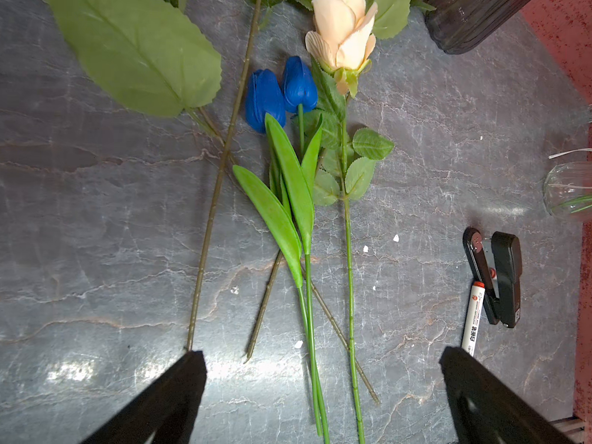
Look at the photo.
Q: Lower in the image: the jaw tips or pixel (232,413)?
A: Pixel (232,413)
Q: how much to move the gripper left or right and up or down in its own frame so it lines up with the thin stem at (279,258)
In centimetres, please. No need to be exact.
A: Left 4 centimetres / down 4 centimetres
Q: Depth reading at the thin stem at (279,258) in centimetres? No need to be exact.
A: 23 centimetres
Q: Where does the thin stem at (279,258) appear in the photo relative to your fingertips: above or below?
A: Above
